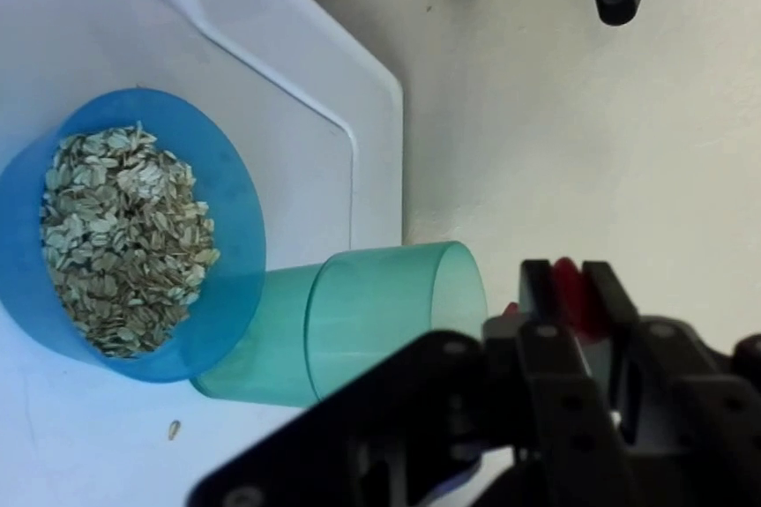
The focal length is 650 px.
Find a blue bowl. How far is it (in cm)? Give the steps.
Pixel: (204, 338)
Edge pixels: (50, 133), (218, 361)
Span in the image = sqrt((218 - 50)**2 + (361 - 133)**2) = 283 px
Real span ~ 11.5 cm
Distance from the camera = focal length * real span / span in the image = 650 * 11.5 / 283 = 26.4 cm
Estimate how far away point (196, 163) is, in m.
0.306
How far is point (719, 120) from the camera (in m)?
0.568
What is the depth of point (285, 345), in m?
0.286
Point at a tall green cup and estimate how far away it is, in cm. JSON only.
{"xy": [348, 307], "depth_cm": 28.0}
